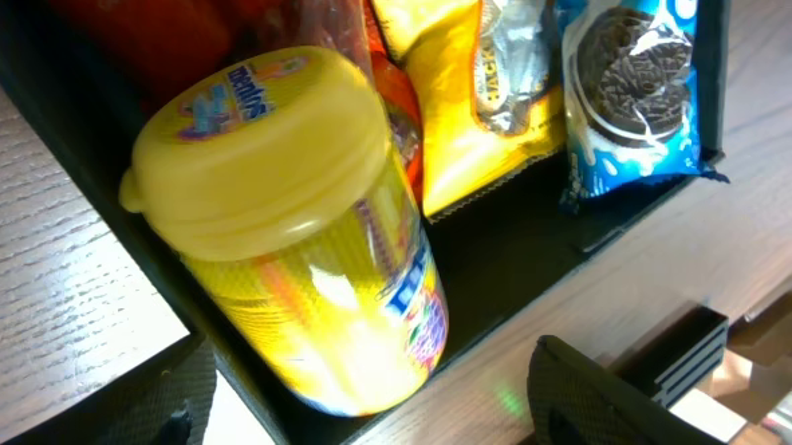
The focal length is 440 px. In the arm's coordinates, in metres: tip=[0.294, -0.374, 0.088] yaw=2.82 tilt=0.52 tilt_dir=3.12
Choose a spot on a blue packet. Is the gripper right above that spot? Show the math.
Blue packet: at (627, 2)
Going straight down, the gripper lands at: (357, 350)
Error right in the image ≈ 0.094 m
Error up in the image ≈ 0.080 m
Image right, in the arm's axes = (cos(yaw), sin(yaw)) = (cos(2.82), sin(2.82)) = (-0.949, 0.316)
Image up, in the arm's axes = (-sin(yaw), cos(yaw)) = (-0.316, -0.949)
Move = error right × image right + error up × image up = 0.094 × (-0.949, 0.316) + 0.080 × (-0.316, -0.949) = (-0.114, -0.046) m
New position = tip + move = (0.294, -0.374) + (-0.114, -0.046) = (0.180, -0.420) m
Distance to move = √((-0.114)² + (-0.046)²) = 0.123 m
Lined up (within 0.02 m)? 0.123 ≥ 0.02, so no
